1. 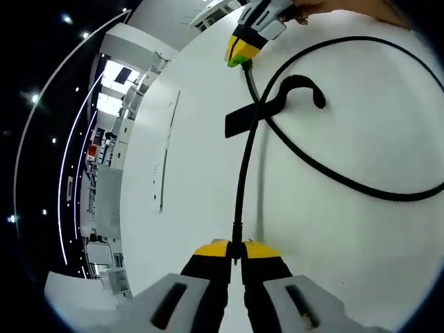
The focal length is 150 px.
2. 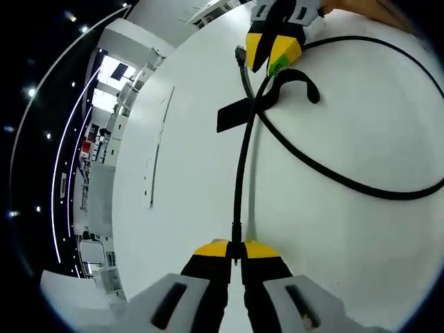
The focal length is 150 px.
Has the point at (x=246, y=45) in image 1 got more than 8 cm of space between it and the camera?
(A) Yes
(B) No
A
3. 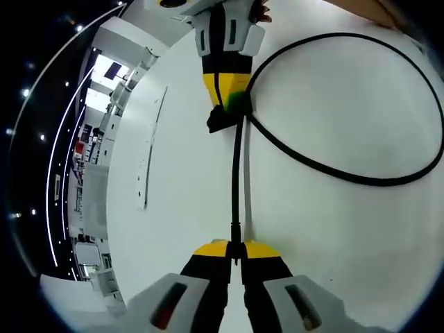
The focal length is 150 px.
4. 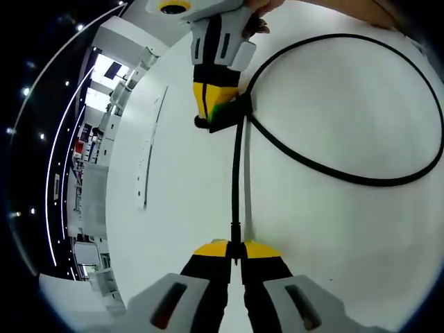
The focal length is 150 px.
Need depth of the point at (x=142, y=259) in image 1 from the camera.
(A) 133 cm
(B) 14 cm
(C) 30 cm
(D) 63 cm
C
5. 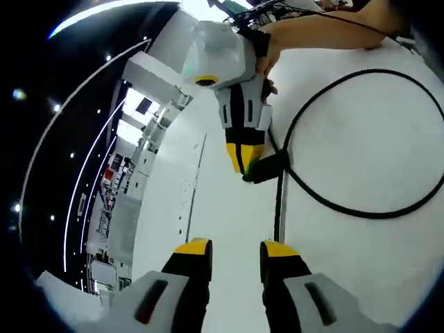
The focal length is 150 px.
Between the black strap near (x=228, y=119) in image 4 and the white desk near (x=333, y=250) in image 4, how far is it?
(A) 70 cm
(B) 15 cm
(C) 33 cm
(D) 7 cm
B
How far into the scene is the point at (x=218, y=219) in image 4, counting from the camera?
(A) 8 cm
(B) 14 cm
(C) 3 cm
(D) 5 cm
B
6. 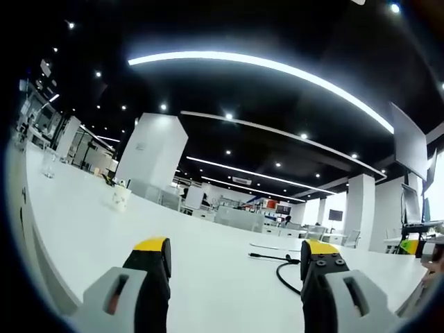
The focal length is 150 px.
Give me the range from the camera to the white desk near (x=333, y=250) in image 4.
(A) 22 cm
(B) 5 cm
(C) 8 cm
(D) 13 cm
C
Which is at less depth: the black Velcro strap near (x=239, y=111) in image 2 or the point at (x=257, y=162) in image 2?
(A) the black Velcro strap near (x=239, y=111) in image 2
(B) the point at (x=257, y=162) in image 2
B
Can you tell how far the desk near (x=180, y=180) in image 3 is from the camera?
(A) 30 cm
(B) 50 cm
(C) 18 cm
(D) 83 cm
C
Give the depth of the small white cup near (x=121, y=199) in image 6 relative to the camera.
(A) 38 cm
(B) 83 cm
A
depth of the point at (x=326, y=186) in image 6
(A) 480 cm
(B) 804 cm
A
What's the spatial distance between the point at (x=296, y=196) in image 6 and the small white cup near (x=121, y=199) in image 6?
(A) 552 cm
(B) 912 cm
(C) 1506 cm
A
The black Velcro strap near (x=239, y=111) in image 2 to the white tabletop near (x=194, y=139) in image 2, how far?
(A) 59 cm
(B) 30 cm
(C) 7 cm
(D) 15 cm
C
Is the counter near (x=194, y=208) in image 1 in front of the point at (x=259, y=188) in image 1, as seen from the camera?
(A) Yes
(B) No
B
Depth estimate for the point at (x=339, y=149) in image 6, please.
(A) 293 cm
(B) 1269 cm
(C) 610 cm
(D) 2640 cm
A
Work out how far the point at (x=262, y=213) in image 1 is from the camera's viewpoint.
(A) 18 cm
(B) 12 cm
B
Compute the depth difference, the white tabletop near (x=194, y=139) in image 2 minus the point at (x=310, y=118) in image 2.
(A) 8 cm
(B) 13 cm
A
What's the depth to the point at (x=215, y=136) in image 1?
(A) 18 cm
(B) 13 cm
A
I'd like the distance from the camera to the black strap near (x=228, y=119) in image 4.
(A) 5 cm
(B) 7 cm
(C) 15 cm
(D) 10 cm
C
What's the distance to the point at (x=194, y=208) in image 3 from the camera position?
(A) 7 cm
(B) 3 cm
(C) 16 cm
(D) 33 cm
C
